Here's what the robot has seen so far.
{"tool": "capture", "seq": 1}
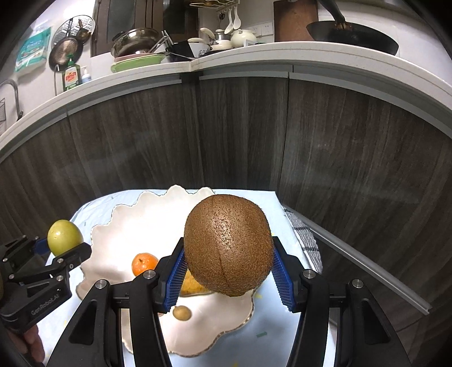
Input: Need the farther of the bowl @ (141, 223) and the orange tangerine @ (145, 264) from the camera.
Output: the bowl
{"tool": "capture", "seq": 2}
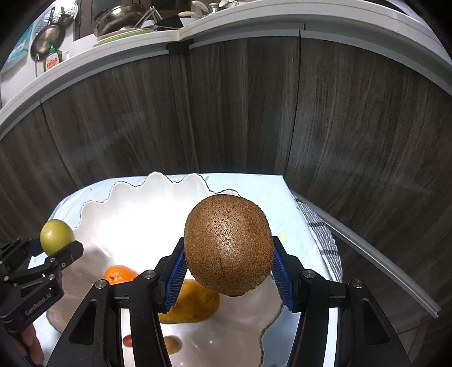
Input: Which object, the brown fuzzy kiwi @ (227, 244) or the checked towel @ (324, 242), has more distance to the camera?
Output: the checked towel
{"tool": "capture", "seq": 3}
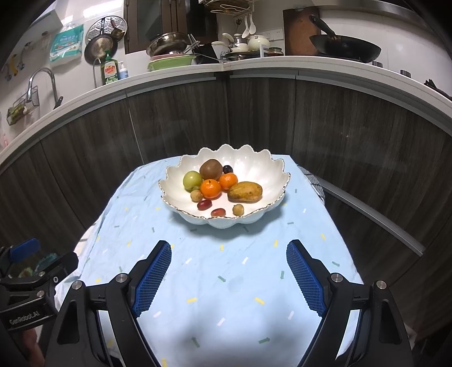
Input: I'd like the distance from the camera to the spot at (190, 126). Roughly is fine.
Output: approximately 0.70 meters
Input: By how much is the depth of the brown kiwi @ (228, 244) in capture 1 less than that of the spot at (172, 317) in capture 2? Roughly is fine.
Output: 0.04 meters
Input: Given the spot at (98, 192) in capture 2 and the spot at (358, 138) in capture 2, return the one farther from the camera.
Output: the spot at (98, 192) in capture 2
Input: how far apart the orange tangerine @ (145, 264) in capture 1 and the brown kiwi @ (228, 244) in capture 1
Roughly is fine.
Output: approximately 0.19 meters
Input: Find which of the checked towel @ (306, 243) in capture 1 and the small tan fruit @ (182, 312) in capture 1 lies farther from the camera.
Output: the checked towel
